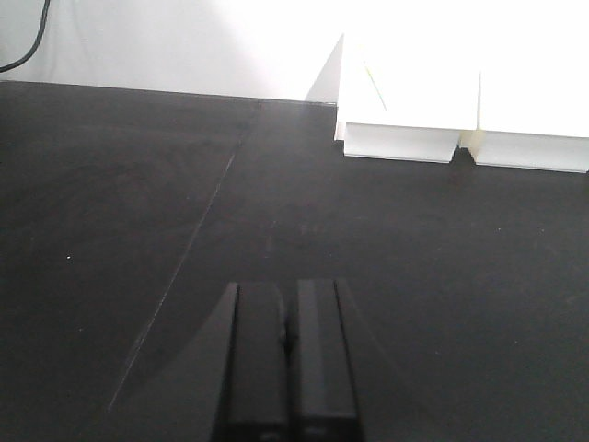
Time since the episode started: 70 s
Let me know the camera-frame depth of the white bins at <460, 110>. 524 mm
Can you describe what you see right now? I see a mostly empty black surface with two white box-like containers at the back right, a pale wall behind, a dark cable at the upper left, and my dark gripper at the bottom.
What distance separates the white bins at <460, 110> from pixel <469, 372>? 325 mm
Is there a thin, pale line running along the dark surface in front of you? Yes, there is.
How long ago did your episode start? It started 70 seconds ago.
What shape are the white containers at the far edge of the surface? Rectangular.
